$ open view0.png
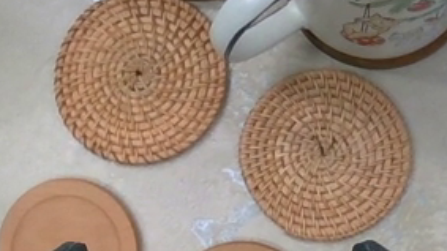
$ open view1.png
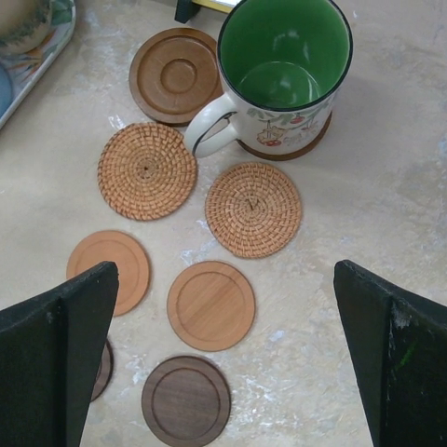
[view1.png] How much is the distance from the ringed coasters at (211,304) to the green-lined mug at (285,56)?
25.6 cm.
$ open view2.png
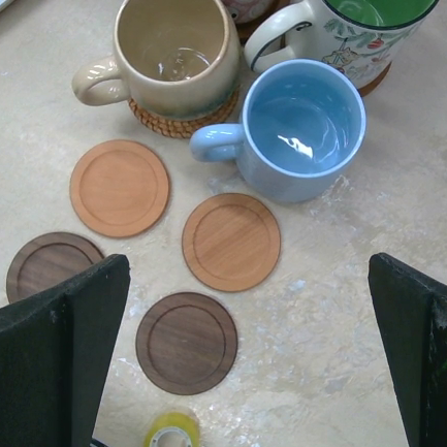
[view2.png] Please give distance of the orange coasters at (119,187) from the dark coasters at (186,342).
15.2 cm.
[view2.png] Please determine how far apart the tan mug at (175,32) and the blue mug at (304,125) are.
14.1 cm.
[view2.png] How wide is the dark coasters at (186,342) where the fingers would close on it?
9.0 cm.
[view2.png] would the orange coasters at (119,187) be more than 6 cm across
Yes.
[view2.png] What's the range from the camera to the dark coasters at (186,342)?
36.1 cm.
